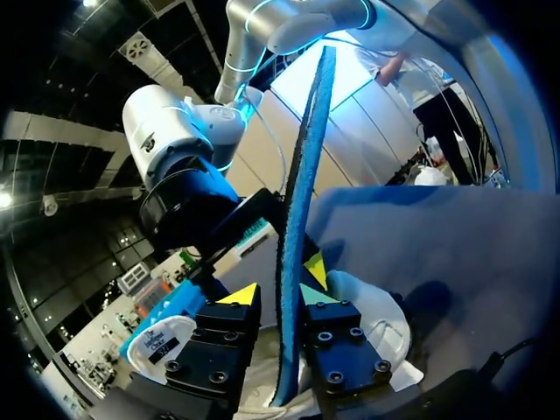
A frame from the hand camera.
Input: Is the spot at 252,221 out past 30 cm from the camera?
Output: No
Input: Is the spot at 131,288 out past 400 cm from the camera?
Output: No
Input: Is the spot at 215,341 out past 10 cm from the camera?
Output: No
